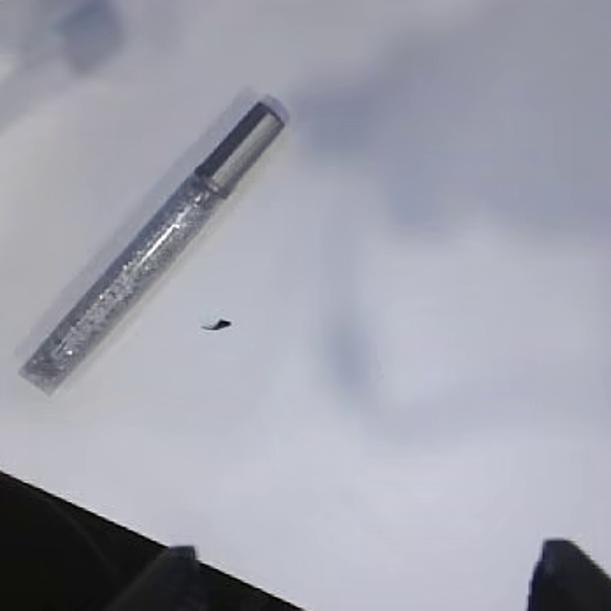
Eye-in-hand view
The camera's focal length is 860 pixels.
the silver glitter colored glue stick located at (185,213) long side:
0.127 m.
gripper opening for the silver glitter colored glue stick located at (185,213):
0.015 m.
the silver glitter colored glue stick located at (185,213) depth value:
0.293 m.
